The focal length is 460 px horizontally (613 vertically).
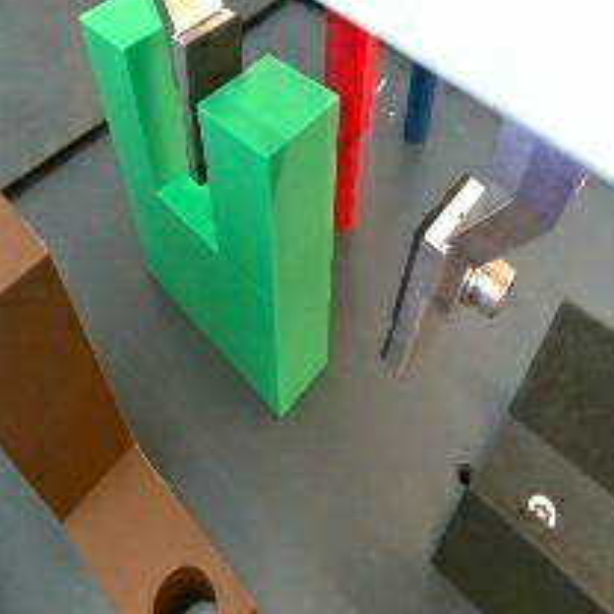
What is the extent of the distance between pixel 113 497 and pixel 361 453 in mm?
96

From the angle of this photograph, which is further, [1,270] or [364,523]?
[364,523]

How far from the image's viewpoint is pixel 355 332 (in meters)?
0.221

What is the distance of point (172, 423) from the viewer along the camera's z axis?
0.194 m

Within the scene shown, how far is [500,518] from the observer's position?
0.129m

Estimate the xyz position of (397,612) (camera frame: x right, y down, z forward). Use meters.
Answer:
(0.031, 0.079, 0.159)

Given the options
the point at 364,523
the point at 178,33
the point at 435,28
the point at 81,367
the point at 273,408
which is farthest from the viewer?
the point at 273,408

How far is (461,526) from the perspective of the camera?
0.143 metres

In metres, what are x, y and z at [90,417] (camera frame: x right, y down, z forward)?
(-0.065, 0.025, 0.134)

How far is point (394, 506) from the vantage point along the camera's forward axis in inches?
7.01

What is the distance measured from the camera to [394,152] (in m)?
0.292

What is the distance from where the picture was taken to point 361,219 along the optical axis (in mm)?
261

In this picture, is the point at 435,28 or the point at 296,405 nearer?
the point at 435,28

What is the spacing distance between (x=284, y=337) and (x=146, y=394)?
74mm

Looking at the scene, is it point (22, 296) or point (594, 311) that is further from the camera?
point (594, 311)

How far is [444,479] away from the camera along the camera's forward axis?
0.184 meters

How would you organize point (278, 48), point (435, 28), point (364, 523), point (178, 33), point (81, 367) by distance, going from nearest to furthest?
point (435, 28)
point (81, 367)
point (178, 33)
point (364, 523)
point (278, 48)

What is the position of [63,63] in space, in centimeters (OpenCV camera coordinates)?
(-15.3, -11.5, 28.3)

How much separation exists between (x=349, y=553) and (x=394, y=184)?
0.543ft

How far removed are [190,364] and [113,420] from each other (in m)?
0.068

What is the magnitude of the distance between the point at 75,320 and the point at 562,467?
17.6 centimetres

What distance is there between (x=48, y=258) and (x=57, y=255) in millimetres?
162

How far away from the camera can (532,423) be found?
188 mm
